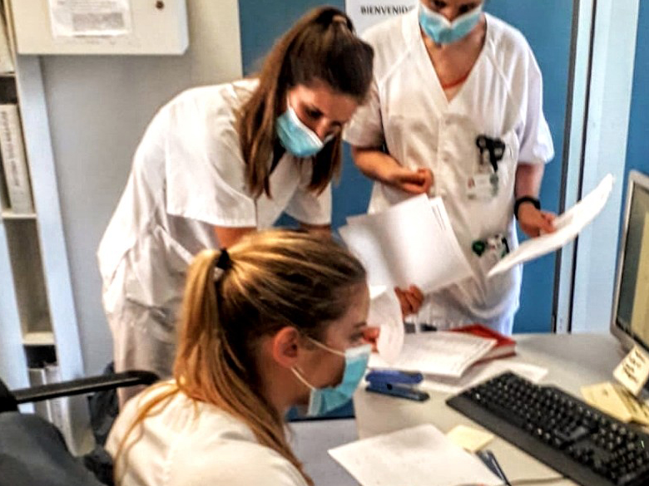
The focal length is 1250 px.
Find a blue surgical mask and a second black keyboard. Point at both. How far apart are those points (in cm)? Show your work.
Blue surgical mask: at (348, 380), depth ≈ 172.0 cm
Second black keyboard: at (567, 434), depth ≈ 185.4 cm
Gap across the image ≈ 32.9 cm
Depth gap = 185.4 - 172.0 = 13.4 cm
Total distance = √(gap across the image² + depth gap²) = √(32.9² + 13.4²) = 35.5 cm
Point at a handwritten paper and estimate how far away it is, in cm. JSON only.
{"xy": [418, 465], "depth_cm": 179.3}
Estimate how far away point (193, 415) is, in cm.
154.0
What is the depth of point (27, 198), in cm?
275.8
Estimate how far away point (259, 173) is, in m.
2.133
